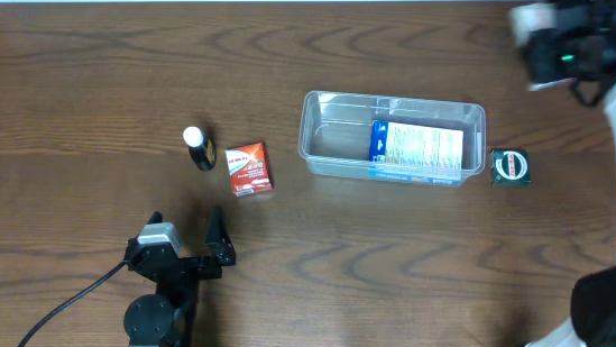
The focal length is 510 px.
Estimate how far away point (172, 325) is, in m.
0.596
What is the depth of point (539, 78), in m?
0.671
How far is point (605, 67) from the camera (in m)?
0.511
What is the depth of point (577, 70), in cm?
61.6
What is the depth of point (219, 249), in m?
0.709
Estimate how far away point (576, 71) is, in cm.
62.5
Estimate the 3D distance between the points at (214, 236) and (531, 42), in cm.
49.0
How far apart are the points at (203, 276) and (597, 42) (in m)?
0.569
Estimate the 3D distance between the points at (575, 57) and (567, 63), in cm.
1.8
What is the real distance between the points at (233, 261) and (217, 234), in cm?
5.7
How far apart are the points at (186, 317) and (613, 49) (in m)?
0.581
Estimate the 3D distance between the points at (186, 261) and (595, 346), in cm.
49.0
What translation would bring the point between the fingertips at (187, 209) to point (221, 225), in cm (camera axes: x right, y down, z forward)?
5.3, 2.2, -1.5
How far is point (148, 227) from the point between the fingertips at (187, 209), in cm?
6.1
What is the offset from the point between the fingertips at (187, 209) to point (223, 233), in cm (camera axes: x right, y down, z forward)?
5.7, 3.4, -1.6
